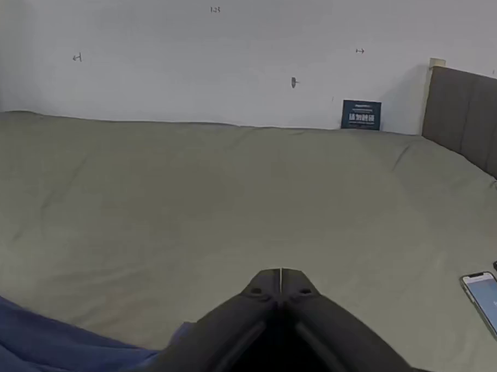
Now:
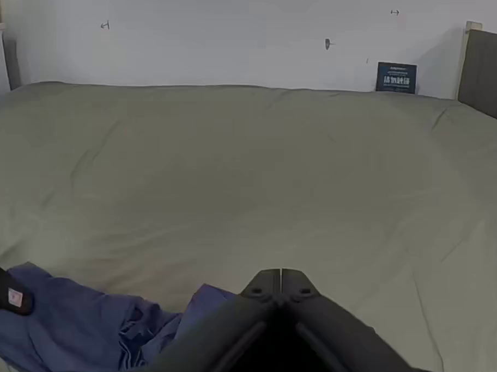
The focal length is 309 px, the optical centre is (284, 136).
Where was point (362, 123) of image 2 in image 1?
[325, 161]
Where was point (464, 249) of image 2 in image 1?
[421, 284]
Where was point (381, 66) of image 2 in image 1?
[346, 104]
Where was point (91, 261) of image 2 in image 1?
[62, 296]
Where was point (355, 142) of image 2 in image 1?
[318, 181]
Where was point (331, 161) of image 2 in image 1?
[294, 201]
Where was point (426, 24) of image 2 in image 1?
[391, 62]
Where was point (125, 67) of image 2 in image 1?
[95, 100]
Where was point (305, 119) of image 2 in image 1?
[270, 157]
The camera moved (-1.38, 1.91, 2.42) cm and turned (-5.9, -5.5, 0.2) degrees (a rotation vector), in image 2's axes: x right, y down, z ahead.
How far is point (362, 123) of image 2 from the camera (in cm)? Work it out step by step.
Match in image 1: (325, 161)
Lens distortion: small
Corrected for the turn = (325, 161) rotated by (5.9, 5.5, -0.2) degrees = (356, 129)
Disparity in x = 356 - 362 = -6 px, too small to triangulate
Depth ≈ 86.2 cm
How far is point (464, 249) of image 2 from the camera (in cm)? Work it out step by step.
Match in image 1: (421, 284)
Lens distortion: too large to triangulate
Depth ≈ 40.3 cm
